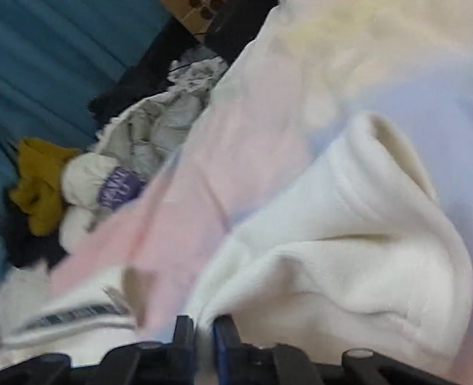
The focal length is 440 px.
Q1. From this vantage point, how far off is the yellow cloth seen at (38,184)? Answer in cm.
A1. I'd say 111.6 cm.

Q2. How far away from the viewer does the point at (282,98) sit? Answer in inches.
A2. 19.8 in.

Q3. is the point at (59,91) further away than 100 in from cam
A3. no

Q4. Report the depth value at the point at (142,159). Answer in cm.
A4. 103.4 cm, roughly.

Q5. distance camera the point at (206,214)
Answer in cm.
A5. Approximately 46.1 cm.

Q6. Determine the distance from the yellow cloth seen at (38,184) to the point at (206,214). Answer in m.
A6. It's about 0.828 m.

